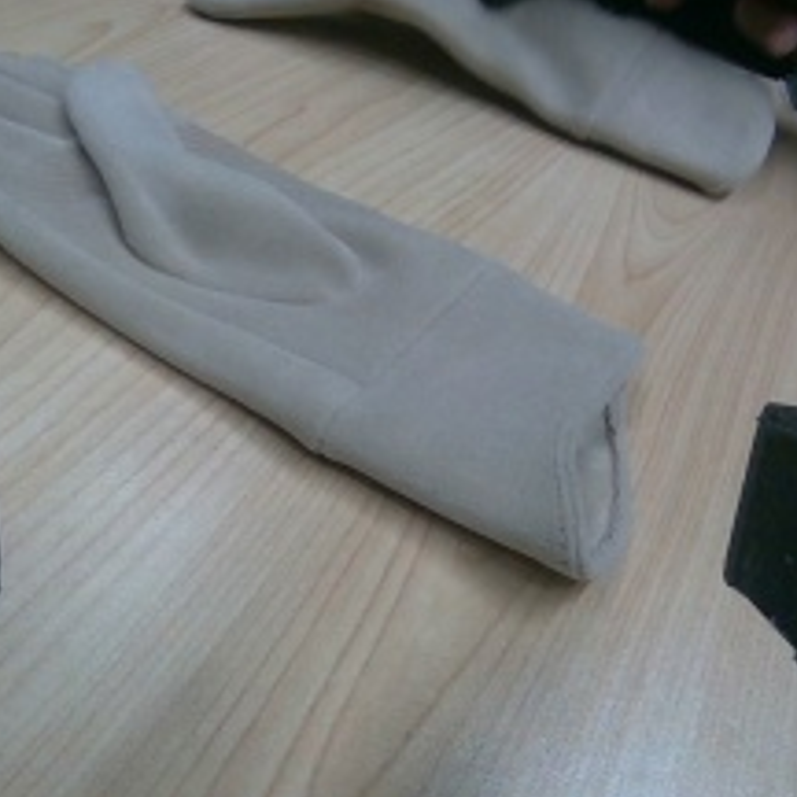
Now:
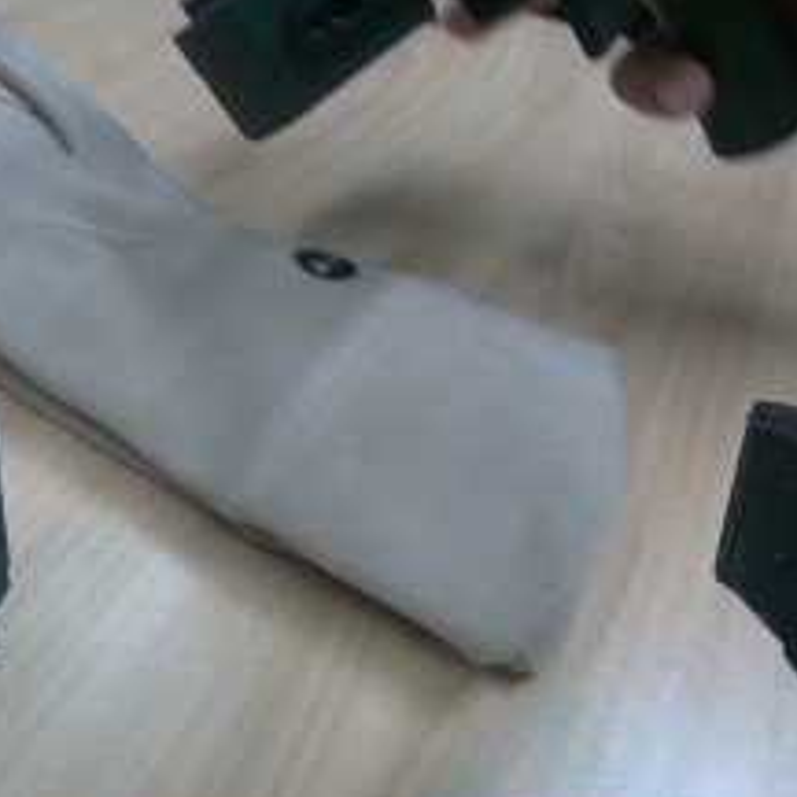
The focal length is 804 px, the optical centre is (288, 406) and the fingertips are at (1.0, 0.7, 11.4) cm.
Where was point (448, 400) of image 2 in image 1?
[498, 369]
